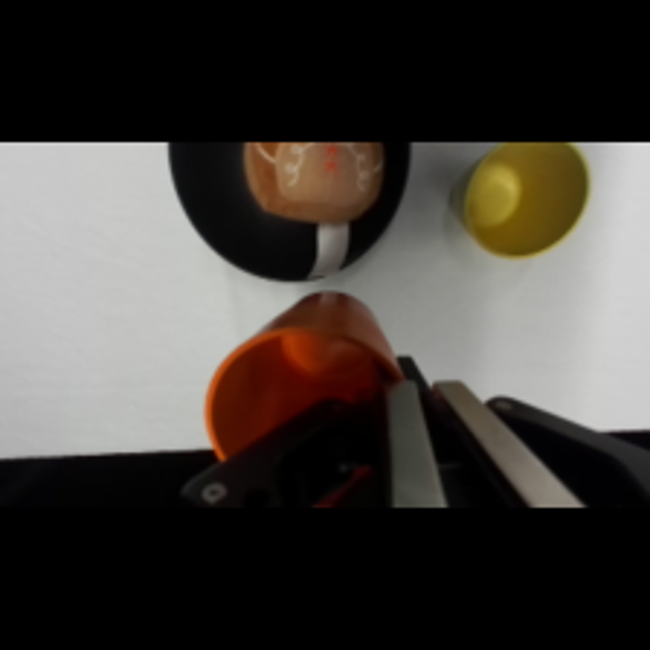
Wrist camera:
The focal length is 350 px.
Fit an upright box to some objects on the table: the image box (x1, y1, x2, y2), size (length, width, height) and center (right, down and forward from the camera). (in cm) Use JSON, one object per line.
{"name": "yellow cup", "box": [453, 142, 589, 258], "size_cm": [7.9, 7.4, 7.5], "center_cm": [14.1, -9.5, 27.2]}

